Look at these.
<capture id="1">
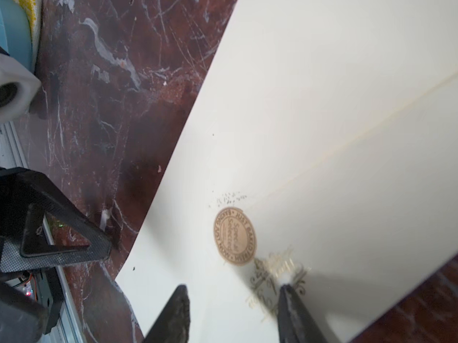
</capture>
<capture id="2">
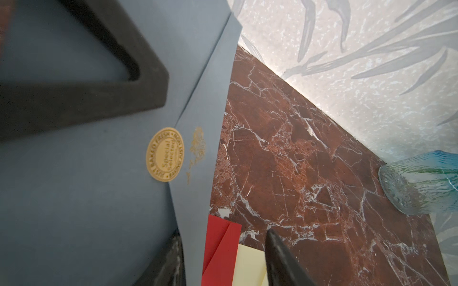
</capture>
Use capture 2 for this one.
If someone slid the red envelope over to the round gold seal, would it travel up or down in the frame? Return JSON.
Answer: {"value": "up"}
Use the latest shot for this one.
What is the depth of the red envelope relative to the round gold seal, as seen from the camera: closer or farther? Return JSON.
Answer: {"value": "farther"}
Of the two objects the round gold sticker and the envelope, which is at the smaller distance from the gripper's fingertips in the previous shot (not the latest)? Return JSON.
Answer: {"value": "round gold sticker"}
